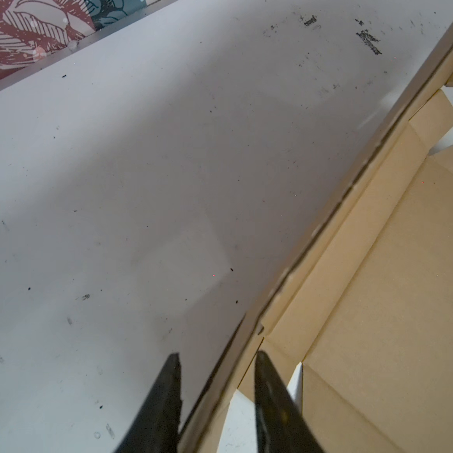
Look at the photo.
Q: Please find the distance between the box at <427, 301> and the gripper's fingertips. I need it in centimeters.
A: About 28.0 centimeters.
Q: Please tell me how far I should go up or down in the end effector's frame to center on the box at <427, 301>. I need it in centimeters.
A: Down 10.9 centimeters.
